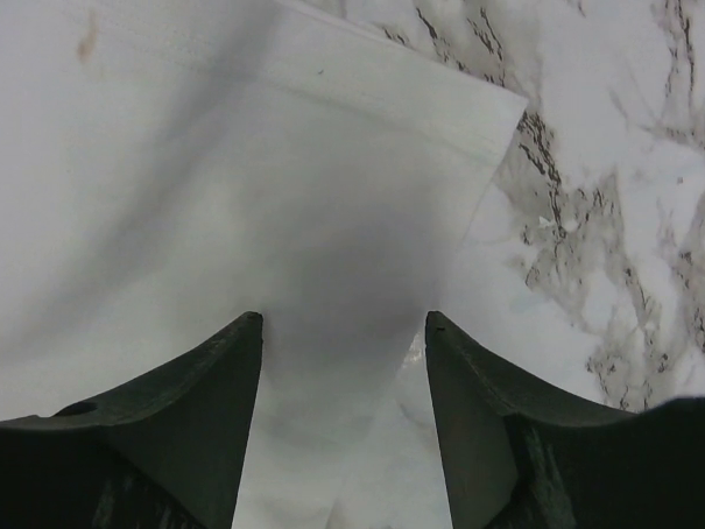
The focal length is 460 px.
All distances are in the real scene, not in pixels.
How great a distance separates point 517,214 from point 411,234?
3.7 centimetres

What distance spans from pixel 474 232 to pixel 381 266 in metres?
0.033

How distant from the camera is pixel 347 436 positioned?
0.560ft

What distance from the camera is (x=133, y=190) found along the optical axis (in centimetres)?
13.4

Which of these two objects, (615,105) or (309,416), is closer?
(615,105)

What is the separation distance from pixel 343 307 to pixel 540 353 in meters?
0.077

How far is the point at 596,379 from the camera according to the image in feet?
0.570

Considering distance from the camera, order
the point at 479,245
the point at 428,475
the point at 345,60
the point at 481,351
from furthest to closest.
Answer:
the point at 428,475, the point at 479,245, the point at 345,60, the point at 481,351

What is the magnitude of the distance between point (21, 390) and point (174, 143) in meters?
0.104

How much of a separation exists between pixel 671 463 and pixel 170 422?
2.81 inches

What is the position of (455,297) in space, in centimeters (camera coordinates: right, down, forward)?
(3.6, 1.2, 16.0)

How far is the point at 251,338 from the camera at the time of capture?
133 mm

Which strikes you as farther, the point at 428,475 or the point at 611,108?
the point at 428,475

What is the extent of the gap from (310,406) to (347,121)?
0.323ft

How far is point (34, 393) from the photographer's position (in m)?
0.158

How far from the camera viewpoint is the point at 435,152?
14.4 cm

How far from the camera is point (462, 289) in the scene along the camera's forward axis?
0.522 ft

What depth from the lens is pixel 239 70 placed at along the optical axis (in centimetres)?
12.8

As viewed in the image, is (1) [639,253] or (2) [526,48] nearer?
(2) [526,48]

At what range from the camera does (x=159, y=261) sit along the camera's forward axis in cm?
14.1

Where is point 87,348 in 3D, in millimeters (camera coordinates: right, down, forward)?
(-87, 28, 152)

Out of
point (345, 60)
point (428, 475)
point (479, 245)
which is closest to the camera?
point (345, 60)

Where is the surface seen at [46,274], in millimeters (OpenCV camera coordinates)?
(-98, 3, 146)
